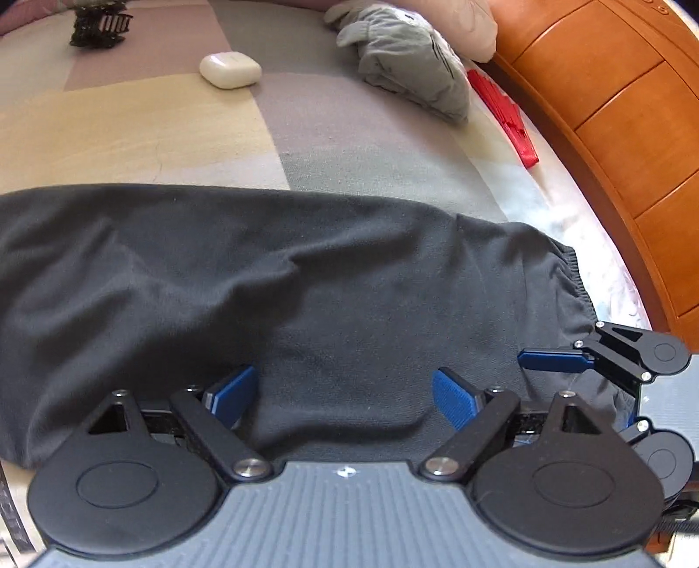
From the camera, how far is the spot at (365,425)?
Answer: 157 millimetres
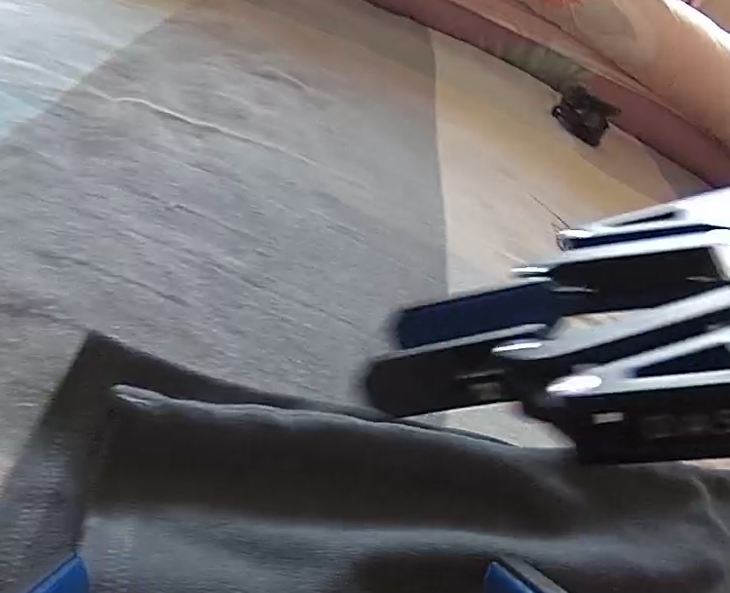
From the camera, how far is the spot at (382,339)?
Answer: 324 millimetres
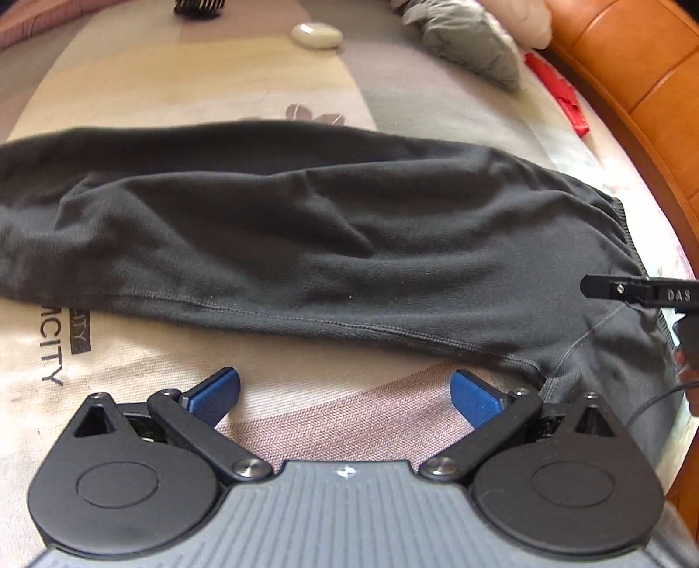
From the camera, how far is the spot at (589,471)?
Answer: 47 millimetres
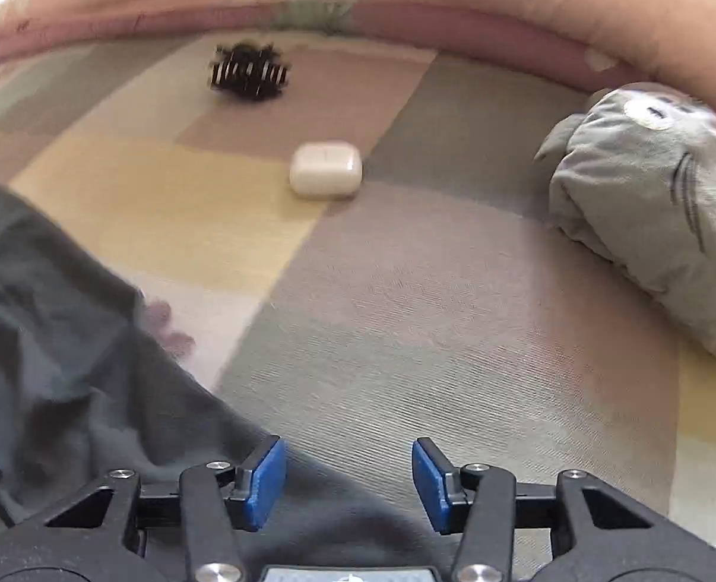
From the camera, how far is the spot at (26,84)?
Answer: 545 millimetres
